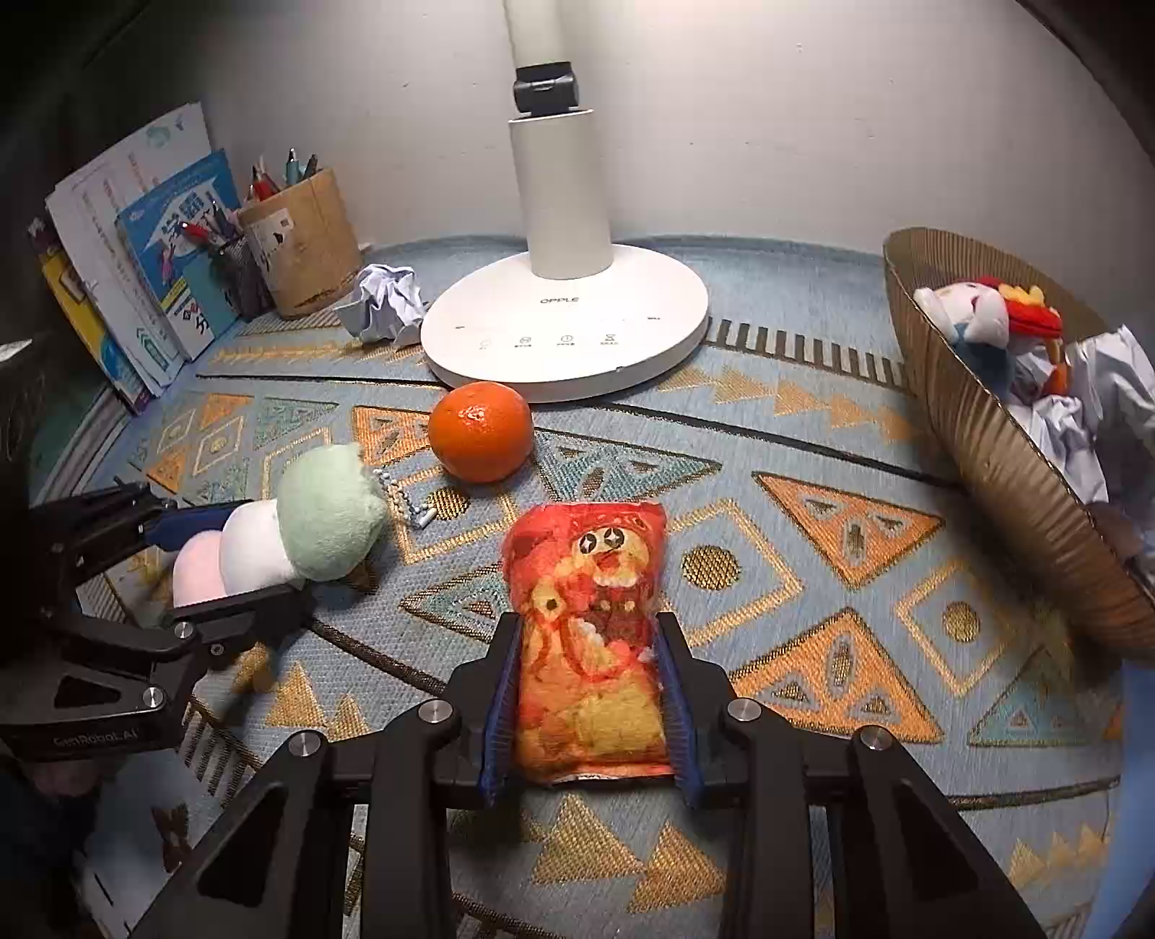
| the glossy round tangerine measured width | 0.038m |
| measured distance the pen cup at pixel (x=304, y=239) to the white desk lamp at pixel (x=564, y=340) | 0.267m |
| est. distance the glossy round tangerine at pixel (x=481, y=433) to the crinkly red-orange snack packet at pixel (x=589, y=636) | 0.081m |
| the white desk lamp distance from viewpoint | 0.194m |
